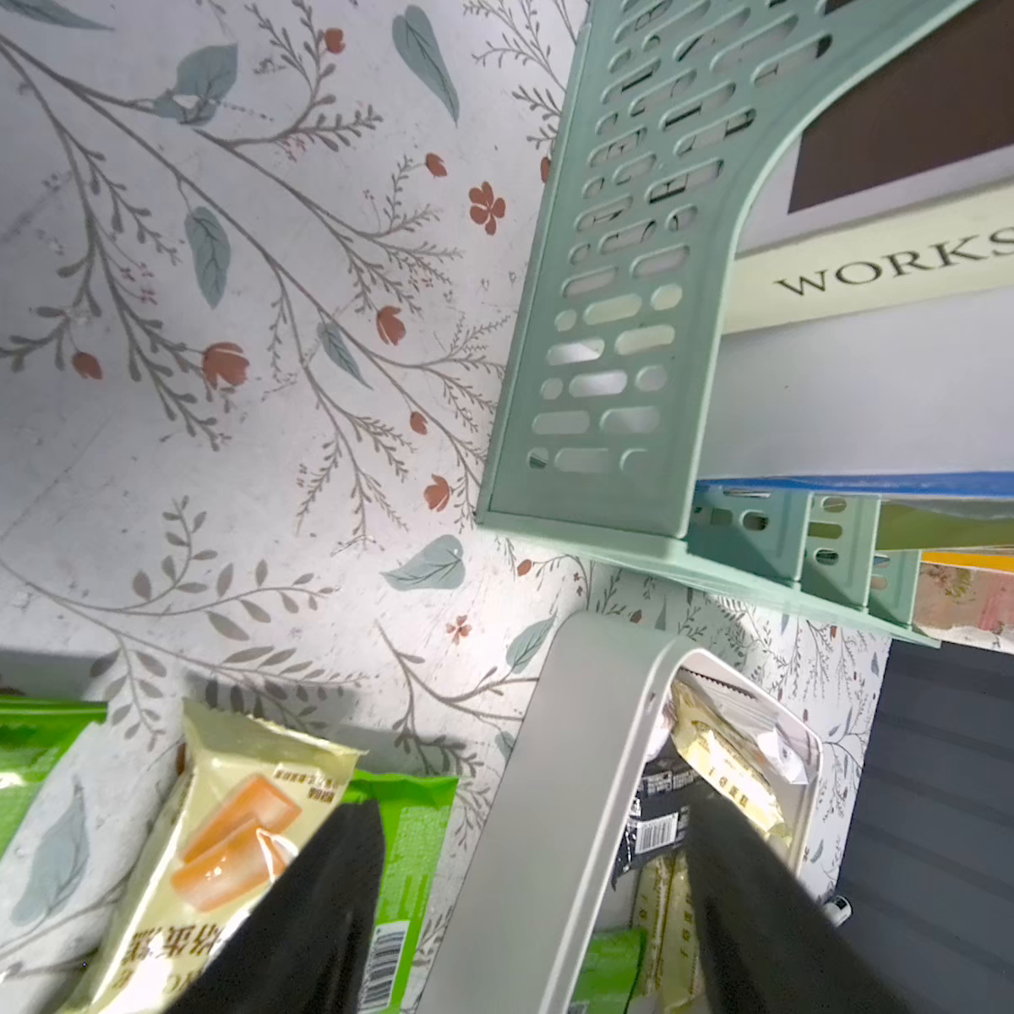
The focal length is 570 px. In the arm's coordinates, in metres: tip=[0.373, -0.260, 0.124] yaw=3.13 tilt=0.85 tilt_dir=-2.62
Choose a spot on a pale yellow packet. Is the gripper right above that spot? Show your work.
Pale yellow packet: at (265, 779)
Going straight down, the gripper lands at: (277, 666)
Offset right in the picture ≈ -0.011 m
Offset up in the picture ≈ -0.023 m
Picture right, in the arm's axes = (cos(yaw), sin(yaw)) = (cos(3.13), sin(3.13)) = (-1.000, 0.012)
Picture up, in the arm's axes = (-sin(yaw), cos(yaw)) = (-0.012, -1.000)
Move = offset right · picture right + offset up · picture up = -0.011 · (-1.000, 0.012) + (-0.023) · (-0.012, -1.000) = (0.011, 0.023) m
Target = tip + move = (0.373, -0.260) + (0.011, 0.023) = (0.384, -0.237) m
Distance to move = √(0.011² + 0.023²) = 0.025 m
Lined up (within 0.02 m)? 0.025 ≥ 0.02, so no
